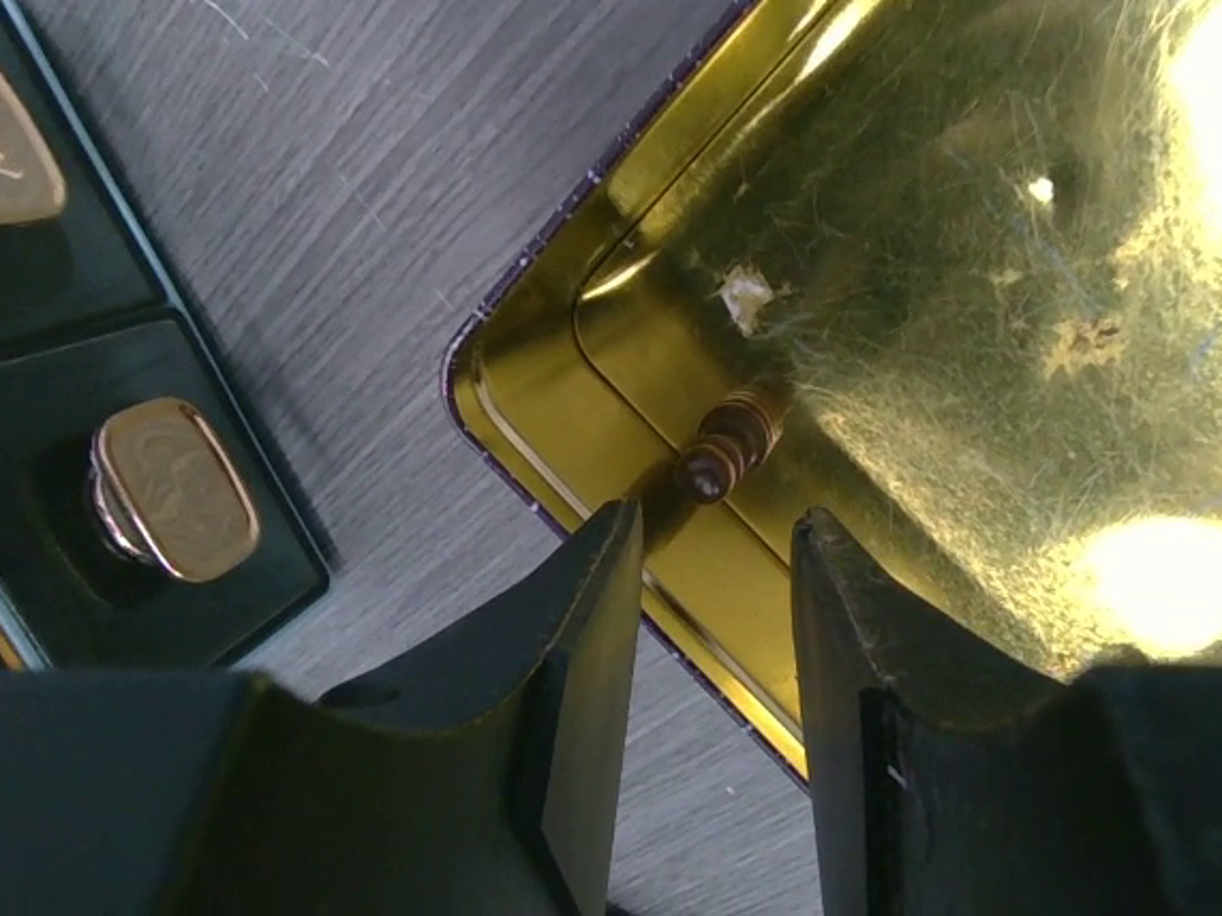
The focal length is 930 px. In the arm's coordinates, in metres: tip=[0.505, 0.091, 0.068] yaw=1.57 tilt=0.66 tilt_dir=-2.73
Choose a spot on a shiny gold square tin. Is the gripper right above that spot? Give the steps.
Shiny gold square tin: pixel (1135, 178)
Where the gripper would land: (763, 463)
Gap right in the picture: about 0.063 m
Gap up in the picture: about 0.053 m
Picture right, in the arm's axes = (cos(yaw), sin(yaw)) = (cos(1.57), sin(1.57)) = (0.001, 1.000)
Picture up, in the arm's axes = (-sin(yaw), cos(yaw)) = (-1.000, 0.001)
Move = gap right * picture right + gap up * picture up = 0.063 * (0.001, 1.000) + 0.053 * (-1.000, 0.001) = (-0.053, 0.063) m
Goal = tip + move = (0.505, 0.091) + (-0.053, 0.063) = (0.452, 0.154) m
Distance to move = sqrt((-0.053)^2 + 0.063^2) = 0.082 m
Lined up (within 0.02 m)? 0.082 >= 0.02, so no
